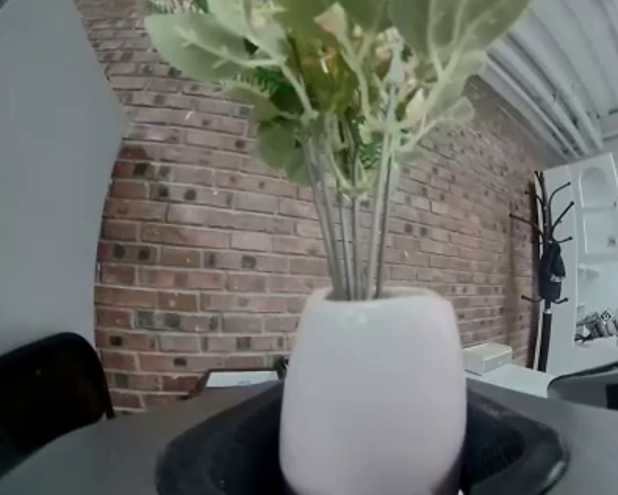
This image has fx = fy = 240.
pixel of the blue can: Not in view.
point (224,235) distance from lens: 26.8 inches.
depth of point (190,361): 24.1 inches.
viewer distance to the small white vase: 2.0 inches.
